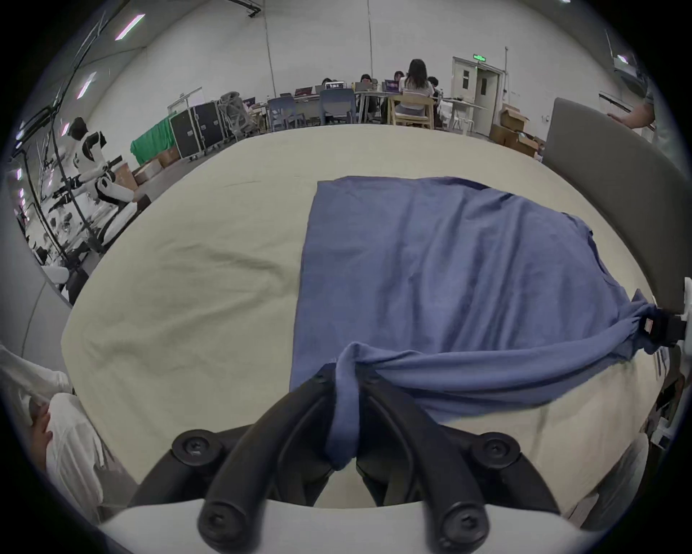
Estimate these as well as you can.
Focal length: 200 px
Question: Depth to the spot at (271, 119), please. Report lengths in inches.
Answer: 96.5 in

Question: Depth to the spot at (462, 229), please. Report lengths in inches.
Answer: 10.5 in

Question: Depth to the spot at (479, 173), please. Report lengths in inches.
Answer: 17.7 in

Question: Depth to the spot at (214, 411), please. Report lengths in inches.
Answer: 5.4 in

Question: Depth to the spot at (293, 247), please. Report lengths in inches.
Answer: 10.5 in

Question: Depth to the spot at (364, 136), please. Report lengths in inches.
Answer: 28.3 in

